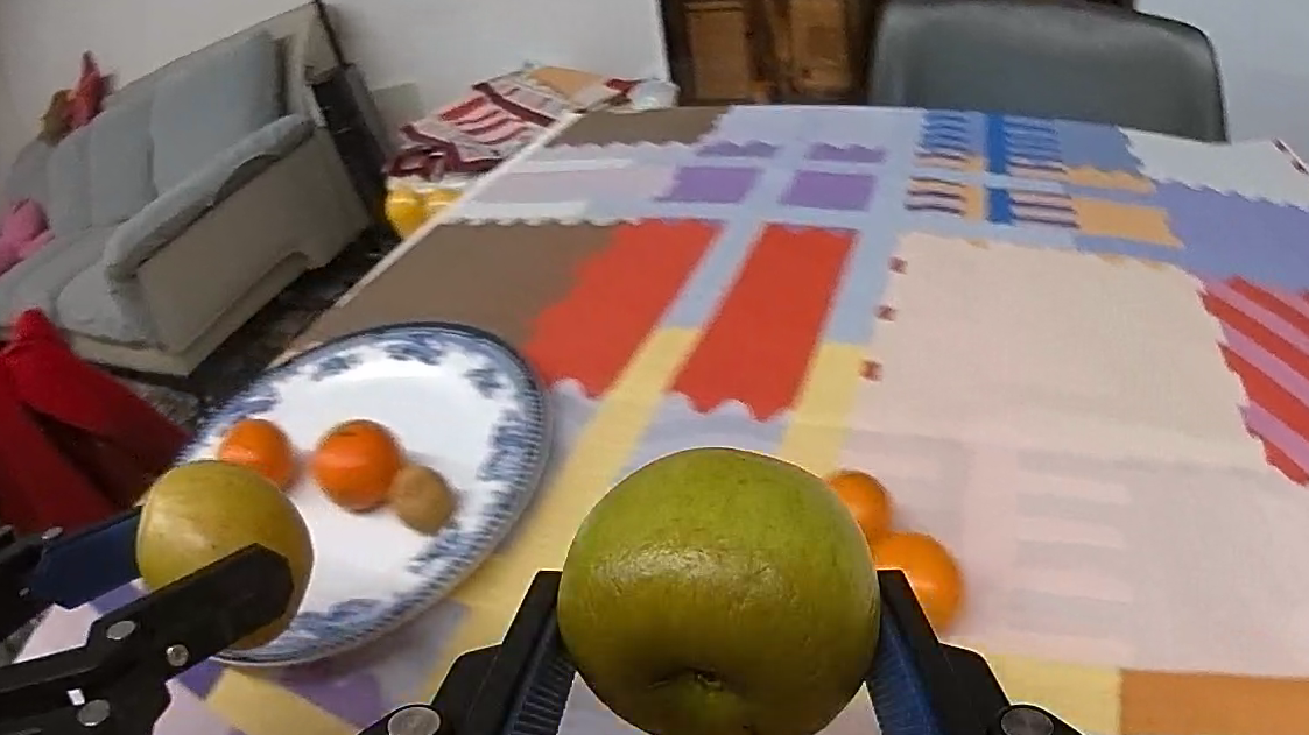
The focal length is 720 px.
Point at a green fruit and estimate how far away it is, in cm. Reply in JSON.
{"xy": [717, 593], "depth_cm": 8.7}
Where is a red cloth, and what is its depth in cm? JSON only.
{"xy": [108, 436], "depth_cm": 39.9}
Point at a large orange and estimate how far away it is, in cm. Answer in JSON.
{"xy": [354, 463], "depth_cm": 26.9}
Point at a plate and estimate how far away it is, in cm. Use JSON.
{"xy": [458, 398], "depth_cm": 33.3}
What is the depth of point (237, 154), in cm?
152.1
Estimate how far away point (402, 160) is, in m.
1.352
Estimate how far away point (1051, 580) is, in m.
0.228
